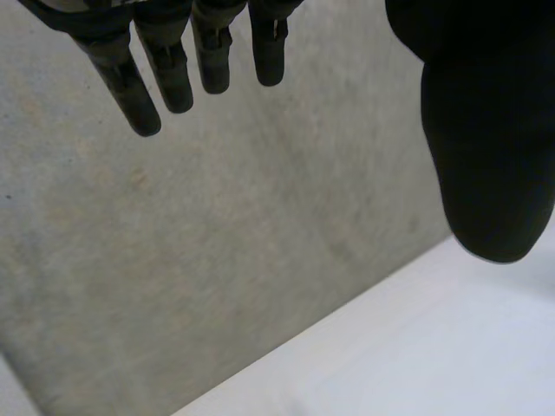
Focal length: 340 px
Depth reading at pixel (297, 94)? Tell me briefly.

67.5 centimetres.

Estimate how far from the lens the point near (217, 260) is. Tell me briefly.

Around 63.9 centimetres.

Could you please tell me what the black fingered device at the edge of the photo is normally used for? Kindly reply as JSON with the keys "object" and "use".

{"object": "robotic hand", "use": "grasping and handling objects"}

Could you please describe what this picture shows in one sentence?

A black robotic hand with several fingers reaches in from the top of the view over a plain, mottled grey surface, with a smooth white surface at the lower right.

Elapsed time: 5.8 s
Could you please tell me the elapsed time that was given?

The elapsed time given is 5.8 s.

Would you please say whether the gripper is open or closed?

The gripper is open.

